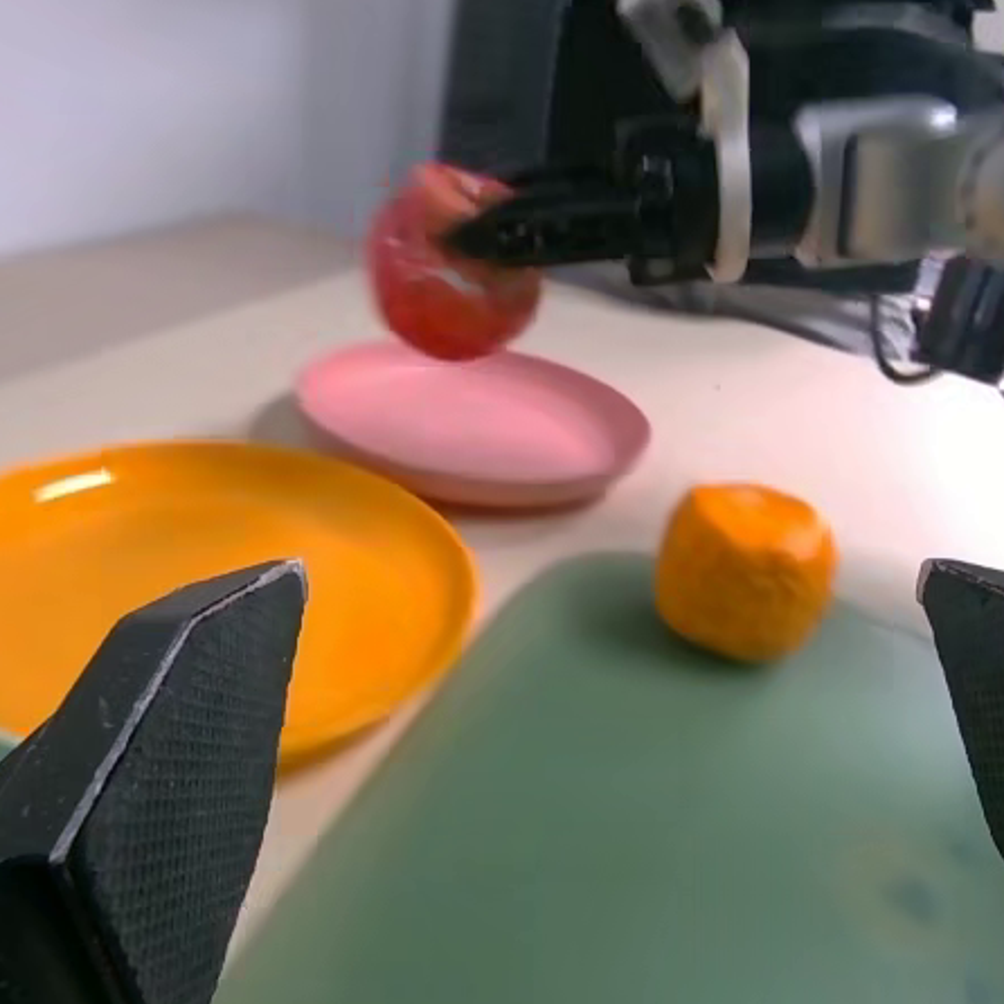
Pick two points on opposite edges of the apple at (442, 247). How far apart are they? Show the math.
Physical size ≈ 7.8 cm
Edges: (413, 171), (483, 355)
Apparent size = √((483 − 413)² + (355 − 171)²) = 197 px
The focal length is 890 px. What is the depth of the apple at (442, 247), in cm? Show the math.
Distance from the camera = focal length × physical size / apparent size = 890 × 7.8 / 197 = 35.2 cm
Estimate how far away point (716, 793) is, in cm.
27.6
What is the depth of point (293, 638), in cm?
9.7
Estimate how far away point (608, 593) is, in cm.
36.8
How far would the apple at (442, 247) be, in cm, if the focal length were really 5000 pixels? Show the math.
Distance from the camera = focal length × physical size / apparent size = 5000 × 7.8 / 197 = 198.0 cm
